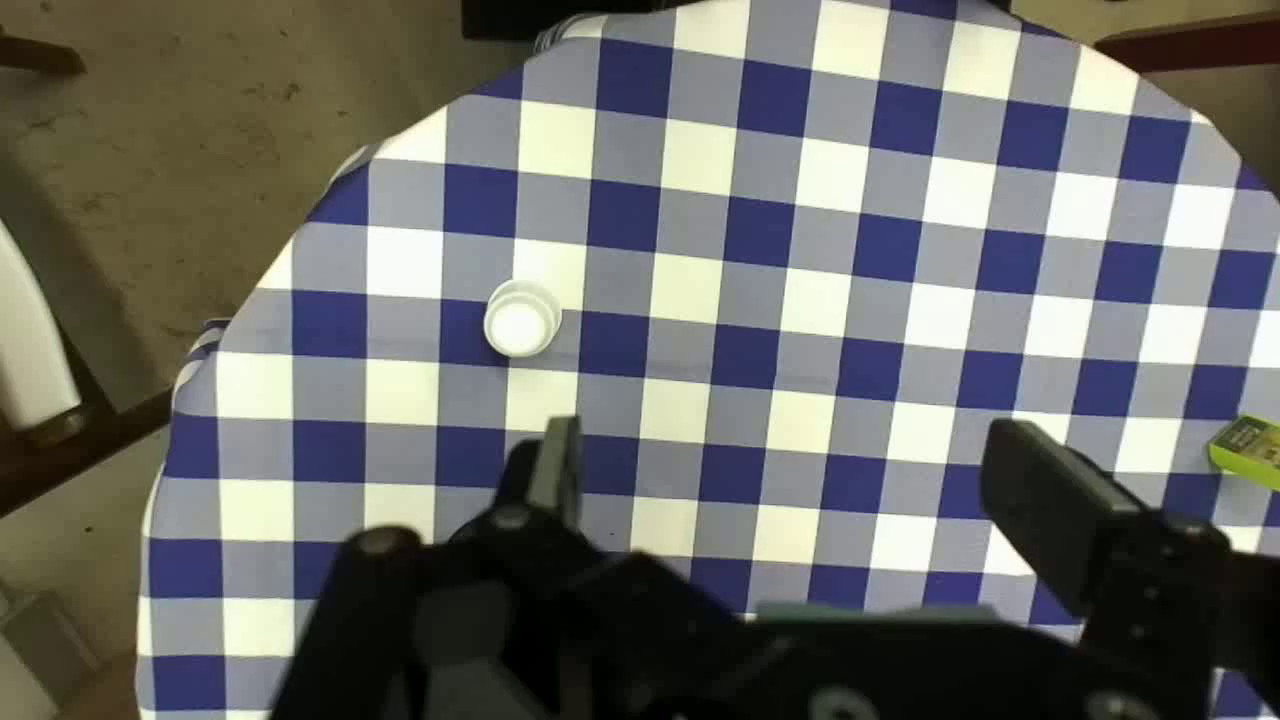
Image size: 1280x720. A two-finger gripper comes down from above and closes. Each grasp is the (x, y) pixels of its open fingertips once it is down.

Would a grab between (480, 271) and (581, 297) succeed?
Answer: No

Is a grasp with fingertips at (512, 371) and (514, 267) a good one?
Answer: Yes

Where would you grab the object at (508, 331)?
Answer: [[470, 304], [569, 335]]

